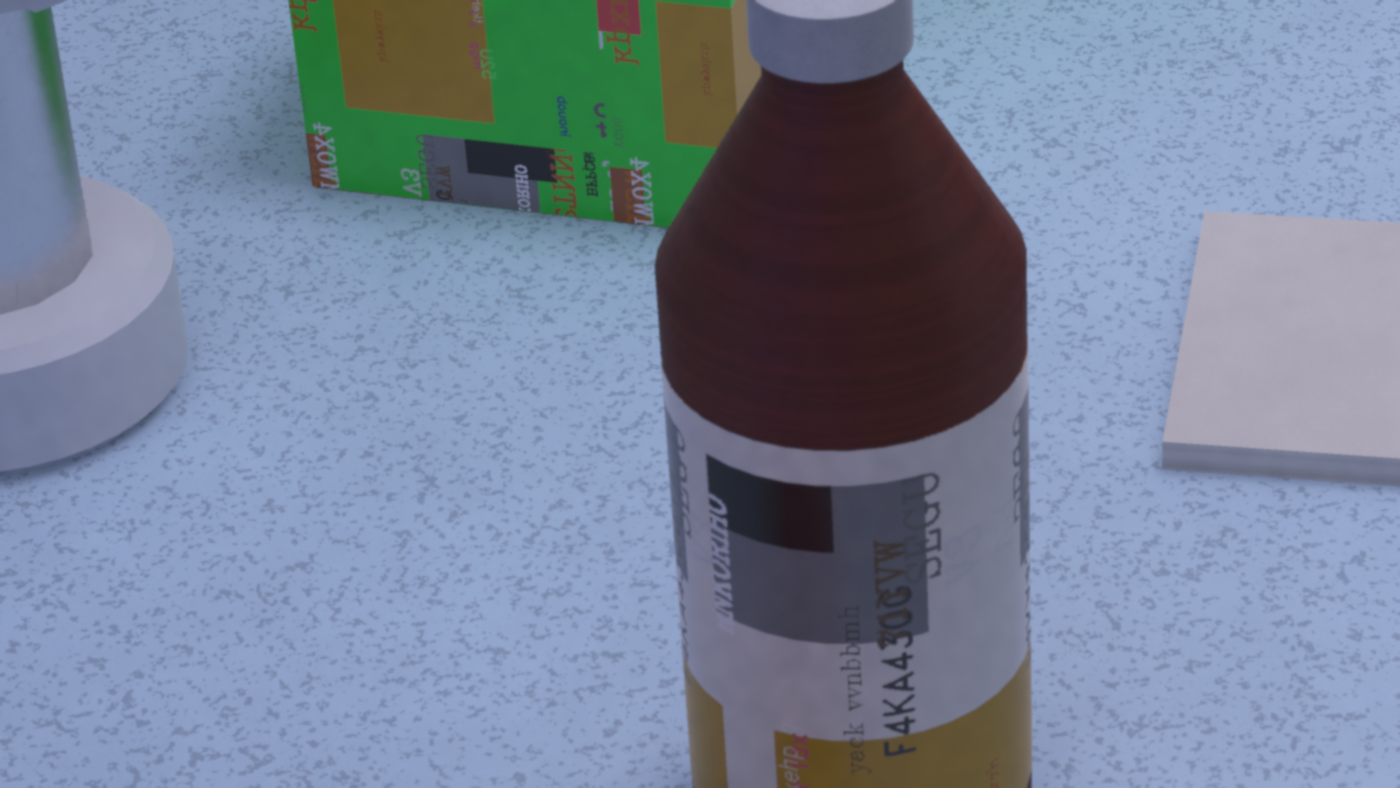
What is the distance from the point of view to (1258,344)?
93.9 centimetres

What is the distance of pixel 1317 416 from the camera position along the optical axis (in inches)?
35.95

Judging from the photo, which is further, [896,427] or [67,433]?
[67,433]

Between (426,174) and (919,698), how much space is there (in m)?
0.31

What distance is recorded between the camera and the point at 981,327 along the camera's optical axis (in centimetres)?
72.1

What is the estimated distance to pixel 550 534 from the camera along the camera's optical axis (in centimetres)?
90.5

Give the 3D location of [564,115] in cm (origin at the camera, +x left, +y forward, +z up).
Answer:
(3.4, 99.9, 7.0)

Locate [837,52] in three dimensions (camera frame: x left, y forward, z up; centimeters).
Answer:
(-2.4, 69.9, 6.0)

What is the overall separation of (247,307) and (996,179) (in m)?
0.20

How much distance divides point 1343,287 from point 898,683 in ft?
0.81

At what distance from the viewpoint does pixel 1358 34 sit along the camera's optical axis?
1072 mm

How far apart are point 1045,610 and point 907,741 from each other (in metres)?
0.12

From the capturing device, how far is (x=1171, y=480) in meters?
0.91

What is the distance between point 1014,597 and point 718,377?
82 mm

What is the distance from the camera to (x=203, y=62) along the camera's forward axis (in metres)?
1.09

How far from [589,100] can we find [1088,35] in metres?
0.16

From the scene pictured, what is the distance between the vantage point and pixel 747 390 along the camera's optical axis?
0.72m

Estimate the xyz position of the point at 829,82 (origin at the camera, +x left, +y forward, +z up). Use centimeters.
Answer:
(-2.3, 70.3, 5.5)

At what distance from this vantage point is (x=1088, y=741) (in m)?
0.83

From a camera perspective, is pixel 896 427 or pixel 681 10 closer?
pixel 896 427

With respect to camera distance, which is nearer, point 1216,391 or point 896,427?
point 896,427
